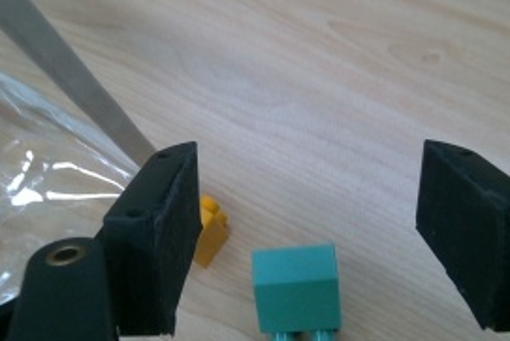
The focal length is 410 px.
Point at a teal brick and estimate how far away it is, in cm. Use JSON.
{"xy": [296, 289], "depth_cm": 14.9}
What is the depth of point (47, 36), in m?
0.104
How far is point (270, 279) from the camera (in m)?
0.150
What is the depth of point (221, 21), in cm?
25.3
